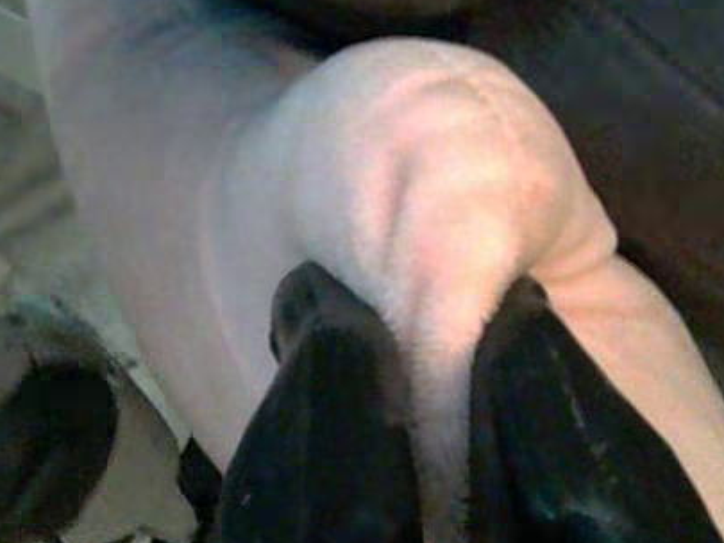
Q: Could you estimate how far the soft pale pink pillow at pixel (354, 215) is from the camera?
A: 89 mm
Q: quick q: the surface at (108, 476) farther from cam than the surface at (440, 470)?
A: Yes
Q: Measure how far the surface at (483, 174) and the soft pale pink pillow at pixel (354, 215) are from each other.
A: 16 mm
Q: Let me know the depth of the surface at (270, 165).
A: 118 mm
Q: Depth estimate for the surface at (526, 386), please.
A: 69 mm
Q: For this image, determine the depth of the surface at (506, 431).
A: 67 mm
